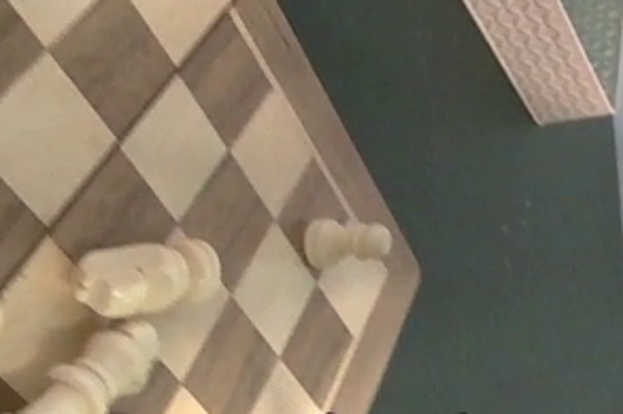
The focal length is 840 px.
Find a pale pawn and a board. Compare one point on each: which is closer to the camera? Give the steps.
Pale pawn: at (330, 240), depth ≈ 27.1 cm
Board: at (56, 71), depth ≈ 19.5 cm
Compare the depths: 19.5 < 27.1
Answer: board
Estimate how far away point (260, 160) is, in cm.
25.8
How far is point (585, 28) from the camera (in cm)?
58.4
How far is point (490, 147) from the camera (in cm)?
47.8
